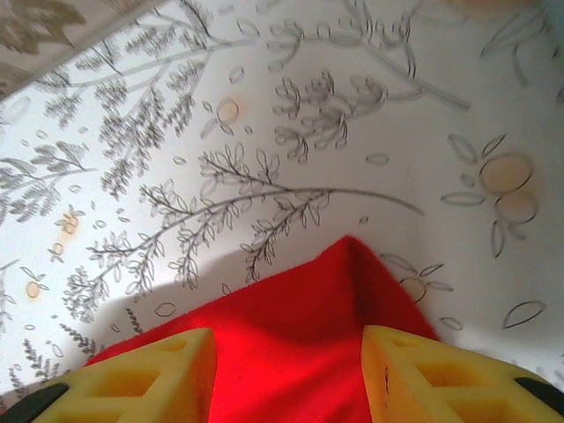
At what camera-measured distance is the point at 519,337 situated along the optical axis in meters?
0.09

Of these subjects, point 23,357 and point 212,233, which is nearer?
point 212,233

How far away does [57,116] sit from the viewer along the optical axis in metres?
0.17

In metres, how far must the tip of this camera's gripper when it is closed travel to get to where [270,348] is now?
0.03

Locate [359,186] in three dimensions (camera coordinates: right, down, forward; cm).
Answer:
(2.4, -0.8, 11.1)

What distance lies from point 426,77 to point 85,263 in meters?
0.16

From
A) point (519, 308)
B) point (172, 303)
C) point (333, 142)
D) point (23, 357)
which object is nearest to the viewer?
point (519, 308)

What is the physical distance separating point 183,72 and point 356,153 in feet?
0.26

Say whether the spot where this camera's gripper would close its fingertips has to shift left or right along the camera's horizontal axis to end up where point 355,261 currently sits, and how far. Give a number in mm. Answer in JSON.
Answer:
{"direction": "right", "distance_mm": 21}

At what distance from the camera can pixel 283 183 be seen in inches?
4.74

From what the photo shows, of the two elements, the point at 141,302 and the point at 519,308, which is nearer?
the point at 519,308

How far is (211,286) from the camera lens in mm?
131

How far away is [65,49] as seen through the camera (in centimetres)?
17.2

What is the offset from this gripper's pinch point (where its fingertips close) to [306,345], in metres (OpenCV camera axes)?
(0.006, 0.008, 0.018)

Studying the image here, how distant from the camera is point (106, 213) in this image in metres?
0.15

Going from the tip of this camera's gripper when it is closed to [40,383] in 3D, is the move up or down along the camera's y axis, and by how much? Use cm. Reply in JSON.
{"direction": "down", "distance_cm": 4.9}

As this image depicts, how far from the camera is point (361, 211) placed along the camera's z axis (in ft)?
0.36

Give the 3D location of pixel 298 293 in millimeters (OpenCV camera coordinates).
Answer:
(5, 27, 114)

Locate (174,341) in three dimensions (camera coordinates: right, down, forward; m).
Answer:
(-0.026, 0.031, 0.082)

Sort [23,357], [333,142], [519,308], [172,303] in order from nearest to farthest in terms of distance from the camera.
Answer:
[519,308]
[333,142]
[172,303]
[23,357]

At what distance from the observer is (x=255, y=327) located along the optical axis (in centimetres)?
11.7

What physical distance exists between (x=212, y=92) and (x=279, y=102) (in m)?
0.03

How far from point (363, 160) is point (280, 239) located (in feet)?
0.13

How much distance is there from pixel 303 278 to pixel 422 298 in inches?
1.46

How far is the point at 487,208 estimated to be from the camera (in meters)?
0.10

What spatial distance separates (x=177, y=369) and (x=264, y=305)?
0.05 metres
